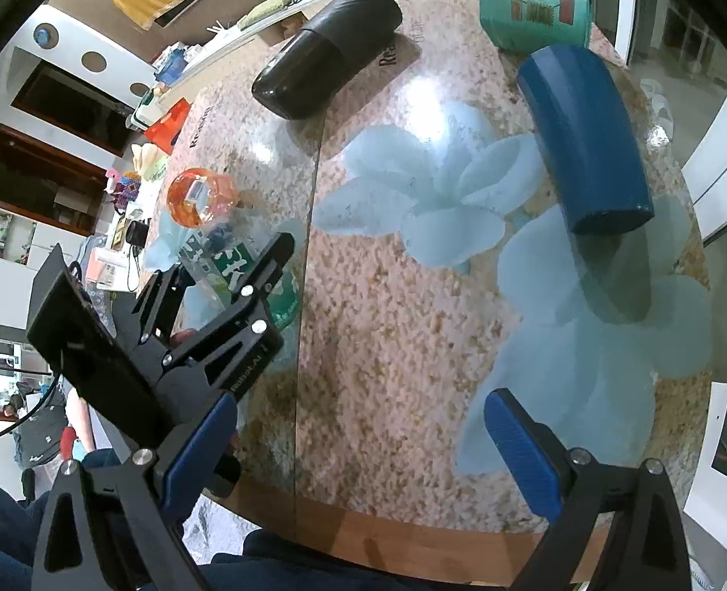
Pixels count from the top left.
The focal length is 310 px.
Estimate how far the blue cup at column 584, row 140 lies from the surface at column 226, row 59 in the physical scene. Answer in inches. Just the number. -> 84.2
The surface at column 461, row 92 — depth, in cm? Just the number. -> 21.7
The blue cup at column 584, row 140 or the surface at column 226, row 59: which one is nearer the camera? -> blue cup at column 584, row 140
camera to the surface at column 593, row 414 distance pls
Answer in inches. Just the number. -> 5.6
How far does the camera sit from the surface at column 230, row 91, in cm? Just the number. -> 37.8
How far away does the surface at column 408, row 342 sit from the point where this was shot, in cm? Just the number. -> 20.0
